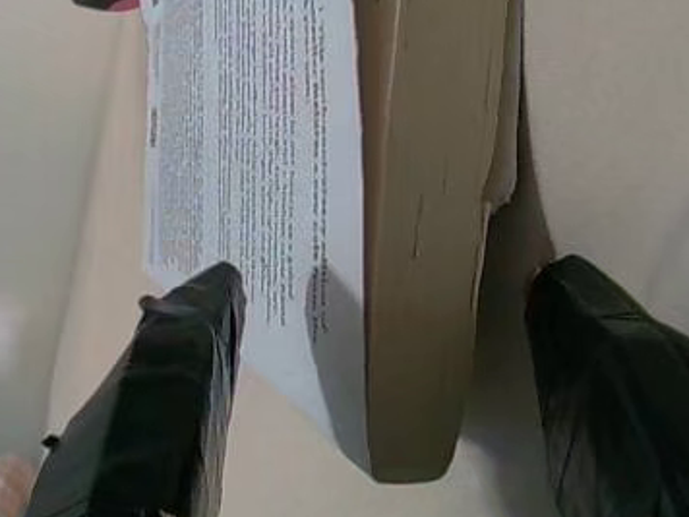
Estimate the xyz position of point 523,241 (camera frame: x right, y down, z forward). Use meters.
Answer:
(0.025, -0.003, 0.110)

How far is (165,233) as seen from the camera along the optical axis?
9.18 inches

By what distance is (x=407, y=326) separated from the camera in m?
0.108

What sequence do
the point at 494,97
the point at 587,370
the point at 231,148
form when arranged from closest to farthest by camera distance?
1. the point at 587,370
2. the point at 494,97
3. the point at 231,148

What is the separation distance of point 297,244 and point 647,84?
0.058 meters

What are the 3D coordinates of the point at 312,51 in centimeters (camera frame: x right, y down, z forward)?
(-0.5, -3.3, 12.4)

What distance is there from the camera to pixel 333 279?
11.5cm

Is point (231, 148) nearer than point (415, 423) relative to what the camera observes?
No

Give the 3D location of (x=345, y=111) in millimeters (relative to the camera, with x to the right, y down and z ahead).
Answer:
(0, -21, 112)

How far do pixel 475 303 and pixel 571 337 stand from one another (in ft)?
0.087

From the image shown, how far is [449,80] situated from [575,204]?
0.077 feet

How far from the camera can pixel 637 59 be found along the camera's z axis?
94mm

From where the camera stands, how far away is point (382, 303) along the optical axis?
0.106 metres

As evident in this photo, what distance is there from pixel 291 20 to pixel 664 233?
0.245ft

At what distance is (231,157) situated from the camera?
172mm

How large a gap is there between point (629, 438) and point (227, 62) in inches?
5.26

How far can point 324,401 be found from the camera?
0.119 meters

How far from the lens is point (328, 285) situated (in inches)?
4.61

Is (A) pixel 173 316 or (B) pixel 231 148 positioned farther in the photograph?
(B) pixel 231 148

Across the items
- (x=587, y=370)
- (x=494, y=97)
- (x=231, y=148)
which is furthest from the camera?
(x=231, y=148)

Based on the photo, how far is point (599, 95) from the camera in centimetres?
9.9

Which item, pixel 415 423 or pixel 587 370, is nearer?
pixel 587 370

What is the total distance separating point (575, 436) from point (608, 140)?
0.038 metres
